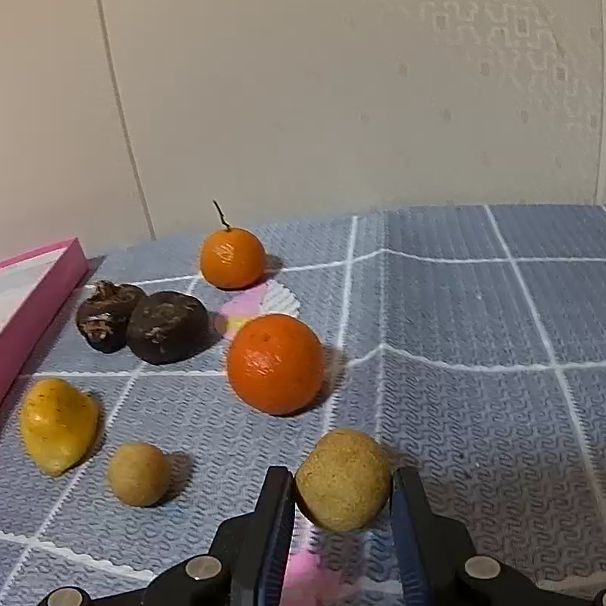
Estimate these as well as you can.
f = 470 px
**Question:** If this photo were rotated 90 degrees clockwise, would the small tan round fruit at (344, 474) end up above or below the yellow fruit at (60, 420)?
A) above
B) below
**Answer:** B

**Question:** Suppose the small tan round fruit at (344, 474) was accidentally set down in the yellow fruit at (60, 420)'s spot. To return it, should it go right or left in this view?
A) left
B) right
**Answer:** B

